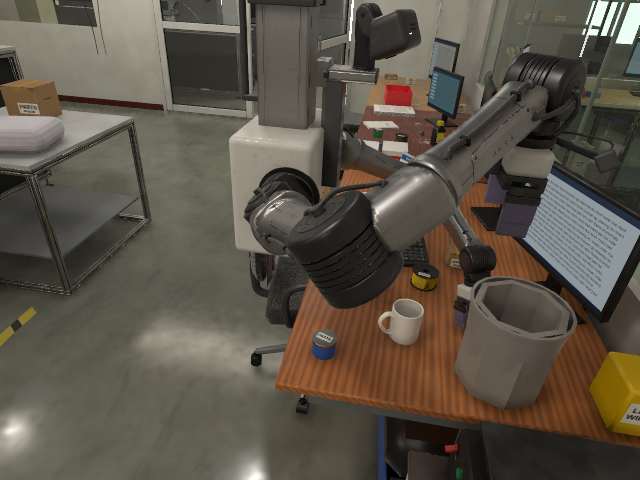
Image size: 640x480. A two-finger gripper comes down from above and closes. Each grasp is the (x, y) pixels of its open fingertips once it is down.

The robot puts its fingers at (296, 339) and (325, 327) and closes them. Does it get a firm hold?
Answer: No

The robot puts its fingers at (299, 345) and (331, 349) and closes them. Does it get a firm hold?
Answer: No

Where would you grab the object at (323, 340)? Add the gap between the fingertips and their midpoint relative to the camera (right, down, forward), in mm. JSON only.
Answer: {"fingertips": [[307, 345], [339, 347]], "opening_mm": 80, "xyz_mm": [9, 268, 1071]}

